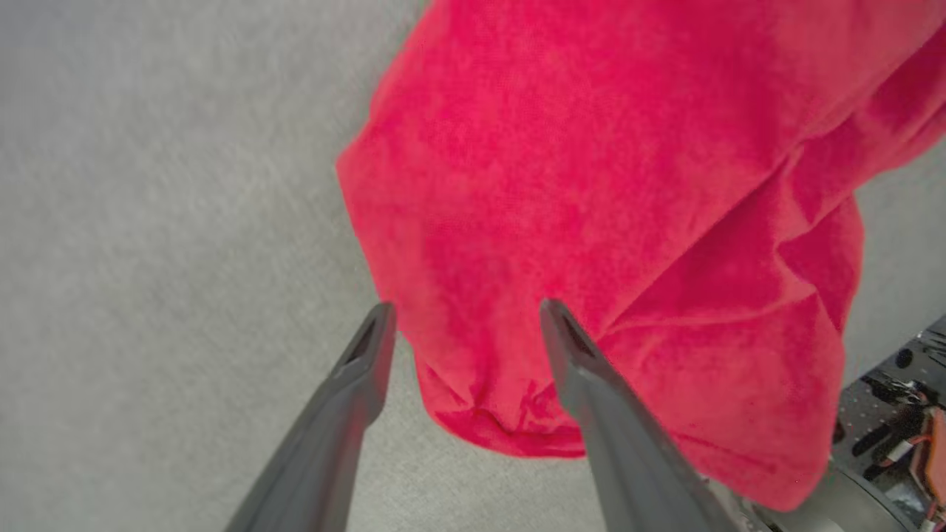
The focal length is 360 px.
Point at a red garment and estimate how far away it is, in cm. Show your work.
Location: (612, 154)
Endpoints: (365, 254), (860, 254)
Span in the image = 860 - 365 = 495 px
Real span ≈ 22.3 cm
Distance from the camera = focal length * real span / span in the image = 360 * 22.3 / 495 = 16.2 cm
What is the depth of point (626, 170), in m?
0.150
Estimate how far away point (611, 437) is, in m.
0.065
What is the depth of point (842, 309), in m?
0.158
